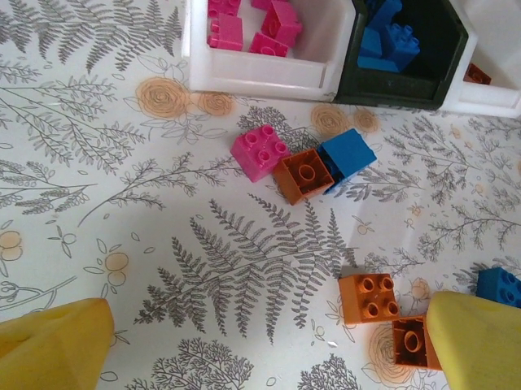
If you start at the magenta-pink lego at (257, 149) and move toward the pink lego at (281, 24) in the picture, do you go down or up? Up
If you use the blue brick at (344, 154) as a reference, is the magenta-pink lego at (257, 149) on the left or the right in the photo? Left
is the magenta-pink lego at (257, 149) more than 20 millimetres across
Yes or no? Yes
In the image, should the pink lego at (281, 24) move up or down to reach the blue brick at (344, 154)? Down
